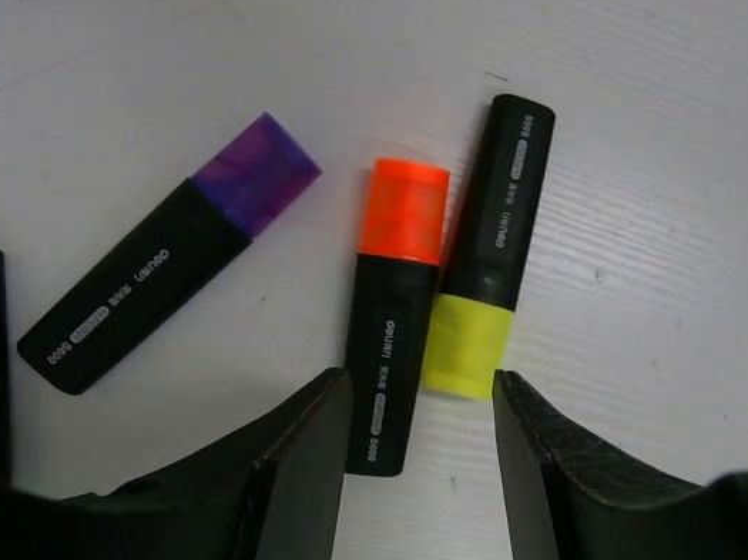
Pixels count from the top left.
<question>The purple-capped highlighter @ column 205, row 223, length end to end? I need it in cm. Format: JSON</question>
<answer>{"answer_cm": 10}</answer>
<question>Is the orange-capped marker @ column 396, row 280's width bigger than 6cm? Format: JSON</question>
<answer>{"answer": false}</answer>
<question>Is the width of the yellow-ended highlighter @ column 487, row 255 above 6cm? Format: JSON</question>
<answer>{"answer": false}</answer>
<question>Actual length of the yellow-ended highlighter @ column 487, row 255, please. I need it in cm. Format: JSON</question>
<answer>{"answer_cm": 10}</answer>
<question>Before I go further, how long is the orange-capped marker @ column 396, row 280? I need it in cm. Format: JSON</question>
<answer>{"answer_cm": 10}</answer>
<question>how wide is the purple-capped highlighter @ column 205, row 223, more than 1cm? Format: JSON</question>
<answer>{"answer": true}</answer>
